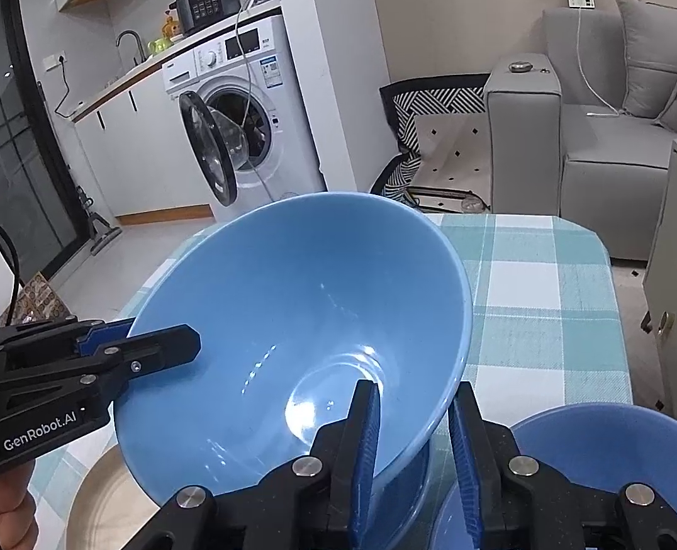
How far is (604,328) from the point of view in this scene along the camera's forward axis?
29.7cm

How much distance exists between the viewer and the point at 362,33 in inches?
52.07

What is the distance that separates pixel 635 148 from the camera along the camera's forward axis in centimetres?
76.2

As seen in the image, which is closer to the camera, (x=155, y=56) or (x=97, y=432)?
(x=97, y=432)

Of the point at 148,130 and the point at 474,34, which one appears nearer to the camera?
the point at 474,34

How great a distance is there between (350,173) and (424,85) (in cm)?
57.9

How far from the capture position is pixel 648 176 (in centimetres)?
69.2

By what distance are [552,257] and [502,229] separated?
84mm

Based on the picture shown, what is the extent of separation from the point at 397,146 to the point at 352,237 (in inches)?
66.09

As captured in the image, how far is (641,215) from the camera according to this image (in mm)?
755

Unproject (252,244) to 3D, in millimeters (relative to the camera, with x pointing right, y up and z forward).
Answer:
(-50, 18, 218)

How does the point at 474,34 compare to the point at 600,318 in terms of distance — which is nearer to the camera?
the point at 600,318

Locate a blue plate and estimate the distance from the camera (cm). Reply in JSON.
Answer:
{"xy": [671, 493], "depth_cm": 12.7}

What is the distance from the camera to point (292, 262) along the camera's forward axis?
8.71 inches

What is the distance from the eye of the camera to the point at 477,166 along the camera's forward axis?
1.640 metres

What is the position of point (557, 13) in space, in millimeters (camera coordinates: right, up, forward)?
(735, 991, 1003)

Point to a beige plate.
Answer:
(99, 511)

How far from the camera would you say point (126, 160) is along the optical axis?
198.9 cm

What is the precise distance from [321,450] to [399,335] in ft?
0.363
